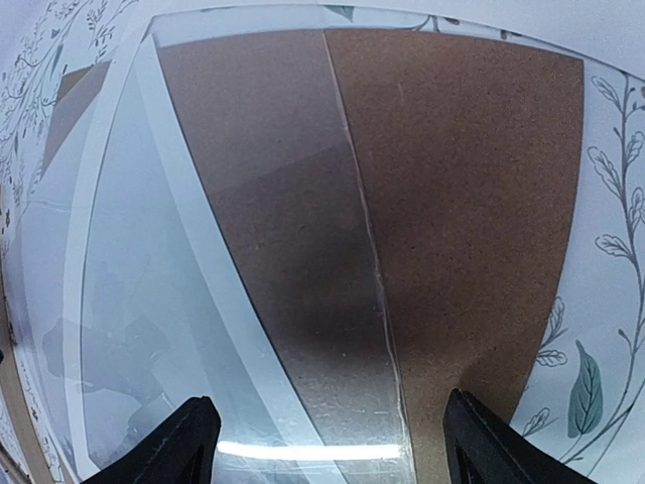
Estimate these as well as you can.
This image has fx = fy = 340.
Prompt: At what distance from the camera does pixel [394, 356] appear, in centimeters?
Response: 10.3 cm

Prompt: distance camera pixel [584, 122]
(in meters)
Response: 0.080 m

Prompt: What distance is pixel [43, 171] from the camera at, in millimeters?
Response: 191 mm

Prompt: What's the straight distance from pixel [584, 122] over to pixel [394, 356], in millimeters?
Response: 95 mm

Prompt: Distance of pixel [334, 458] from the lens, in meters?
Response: 0.111 m

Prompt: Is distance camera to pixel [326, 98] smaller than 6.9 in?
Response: yes

